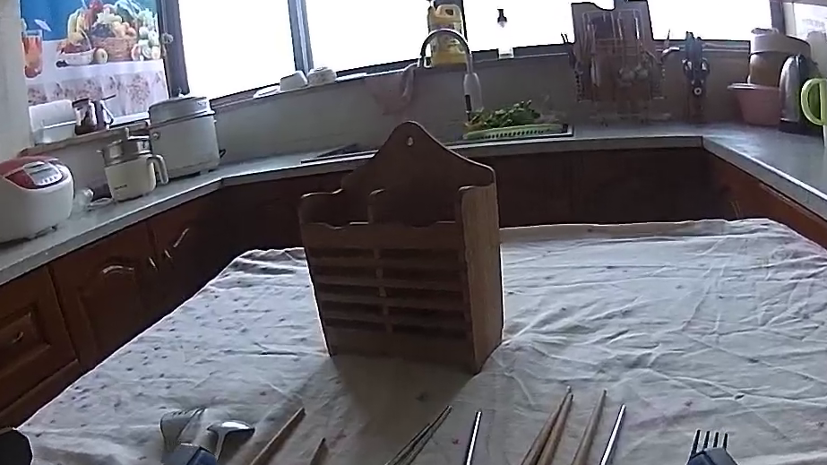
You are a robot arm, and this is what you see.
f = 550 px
If the photo were rotated a quarter turn clockwise, would the rice cooker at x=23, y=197 end up nearer the top or bottom?
top

Ignoring the half of the frame that the rice cooker is in, which half remains to look at, right or left?
right

